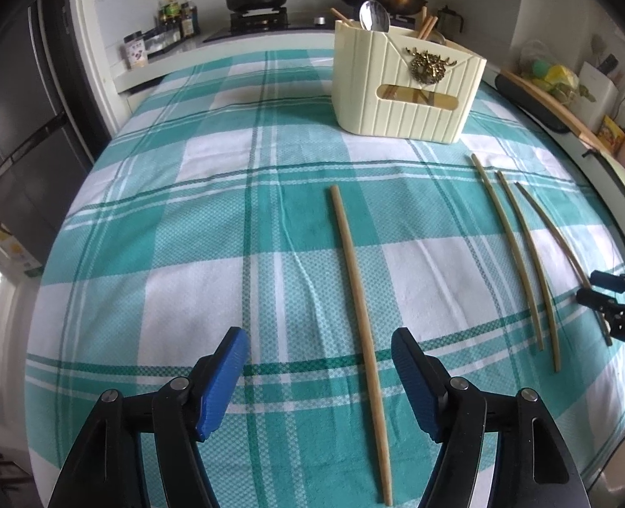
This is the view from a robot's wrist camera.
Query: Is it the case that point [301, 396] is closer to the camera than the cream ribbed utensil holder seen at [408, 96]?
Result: yes
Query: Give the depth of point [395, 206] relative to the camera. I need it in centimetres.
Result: 20.9 cm
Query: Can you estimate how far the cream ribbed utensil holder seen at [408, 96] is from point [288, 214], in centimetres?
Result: 18.4 cm
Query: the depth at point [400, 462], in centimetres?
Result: 10.4 cm
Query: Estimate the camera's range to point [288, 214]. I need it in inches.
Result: 7.9 in
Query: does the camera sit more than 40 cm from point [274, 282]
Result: no
